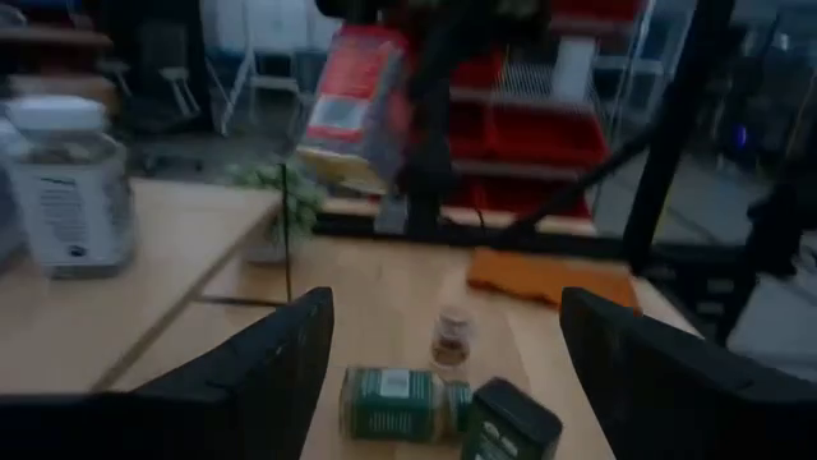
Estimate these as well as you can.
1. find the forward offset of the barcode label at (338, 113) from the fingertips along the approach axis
5.6 inches
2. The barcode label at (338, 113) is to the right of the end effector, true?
no
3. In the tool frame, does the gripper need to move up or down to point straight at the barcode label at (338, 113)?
up
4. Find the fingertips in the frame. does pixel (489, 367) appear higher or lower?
lower
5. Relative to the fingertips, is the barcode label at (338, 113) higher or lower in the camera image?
higher
